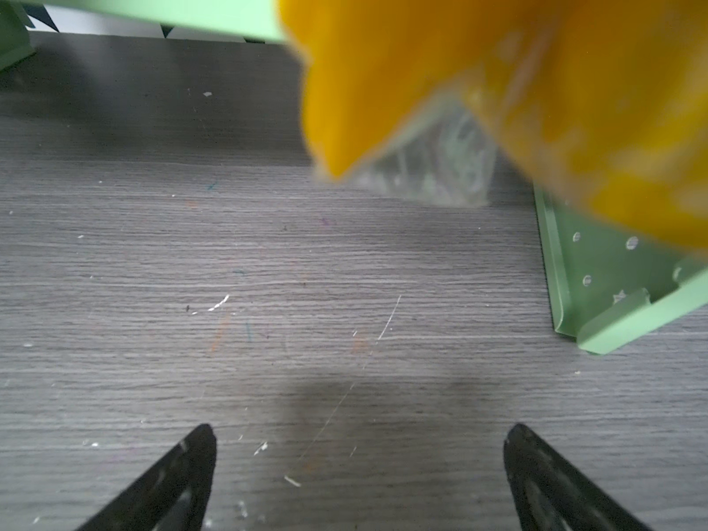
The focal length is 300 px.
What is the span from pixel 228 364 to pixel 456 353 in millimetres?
111

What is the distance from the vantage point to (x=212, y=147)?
0.234 metres

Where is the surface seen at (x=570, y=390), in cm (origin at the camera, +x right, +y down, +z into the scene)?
(10.4, 5.6, 13.8)

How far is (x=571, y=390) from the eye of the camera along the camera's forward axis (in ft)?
0.454

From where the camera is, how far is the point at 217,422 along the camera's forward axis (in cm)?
13.1

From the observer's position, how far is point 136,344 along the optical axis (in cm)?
14.9

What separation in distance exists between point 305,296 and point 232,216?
0.075 meters

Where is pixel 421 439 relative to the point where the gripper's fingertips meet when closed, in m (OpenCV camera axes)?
(0.027, 0.019, 0.033)

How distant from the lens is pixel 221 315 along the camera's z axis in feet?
0.518

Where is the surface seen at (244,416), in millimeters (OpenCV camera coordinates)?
(-48, 62, 132)

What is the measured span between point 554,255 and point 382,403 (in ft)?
0.409

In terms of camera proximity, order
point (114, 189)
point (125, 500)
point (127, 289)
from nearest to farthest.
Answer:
point (125, 500) < point (127, 289) < point (114, 189)

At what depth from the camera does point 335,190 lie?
21.0cm

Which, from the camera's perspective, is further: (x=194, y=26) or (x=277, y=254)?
(x=277, y=254)

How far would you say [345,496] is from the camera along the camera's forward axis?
116 millimetres

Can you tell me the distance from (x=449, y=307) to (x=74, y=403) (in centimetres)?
18.1

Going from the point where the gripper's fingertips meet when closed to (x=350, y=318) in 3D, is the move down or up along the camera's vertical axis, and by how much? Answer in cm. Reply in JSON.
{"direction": "up", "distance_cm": 2.5}

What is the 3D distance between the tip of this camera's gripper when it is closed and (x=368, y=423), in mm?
39

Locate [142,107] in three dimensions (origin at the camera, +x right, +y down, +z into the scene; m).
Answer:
(-0.180, -0.127, 0.262)

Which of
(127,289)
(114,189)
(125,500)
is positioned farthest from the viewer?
(114,189)

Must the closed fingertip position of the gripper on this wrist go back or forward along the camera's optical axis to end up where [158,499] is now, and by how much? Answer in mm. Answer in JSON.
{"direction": "back", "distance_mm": 26}

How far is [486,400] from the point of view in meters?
0.136

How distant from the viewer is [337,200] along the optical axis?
0.205 meters

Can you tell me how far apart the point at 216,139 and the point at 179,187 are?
0.053m

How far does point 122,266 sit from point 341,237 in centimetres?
12.5

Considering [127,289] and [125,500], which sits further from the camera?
[127,289]

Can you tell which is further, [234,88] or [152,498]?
[234,88]
